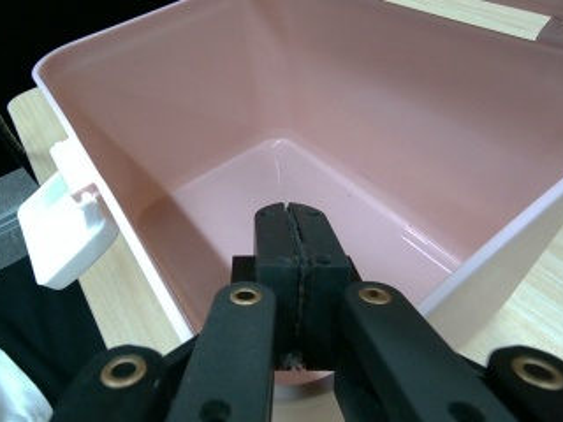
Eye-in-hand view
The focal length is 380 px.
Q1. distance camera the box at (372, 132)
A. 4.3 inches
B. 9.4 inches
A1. B.

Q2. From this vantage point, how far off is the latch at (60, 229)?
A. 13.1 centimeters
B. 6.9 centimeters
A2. A.

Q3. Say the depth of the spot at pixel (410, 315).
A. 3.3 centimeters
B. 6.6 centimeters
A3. B.

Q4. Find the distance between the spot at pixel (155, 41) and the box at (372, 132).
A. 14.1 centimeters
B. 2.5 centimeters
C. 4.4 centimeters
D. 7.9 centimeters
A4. A.

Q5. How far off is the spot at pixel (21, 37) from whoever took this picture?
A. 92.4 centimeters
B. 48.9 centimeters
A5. A.

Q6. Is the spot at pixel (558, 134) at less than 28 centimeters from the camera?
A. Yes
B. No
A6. A.

